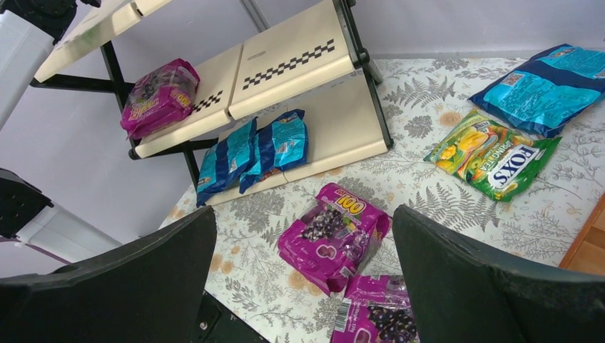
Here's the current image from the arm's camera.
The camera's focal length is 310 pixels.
Query: depth of point (x=479, y=176)
Answer in cm. Just the number.
Result: 49.8
Query: So how far away from us is the magenta bag near (x=159, y=96) in this picture in cm? Just the number.
Result: 58.0
Query: Let me know the depth of point (x=46, y=250). Answer in cm. Just the number.
Result: 40.9
Query: Check whether the distance from the camera to point (x=107, y=26) is below 20 centimeters. (yes/no)
Result: no
Query: Point (x=560, y=275) and point (x=16, y=28): which of them is farther from the lens?
Result: point (x=16, y=28)
Query: what's the real distance the magenta bag near (x=159, y=96) to point (x=16, y=28)
Answer in cm. Just the number.
Result: 24.0
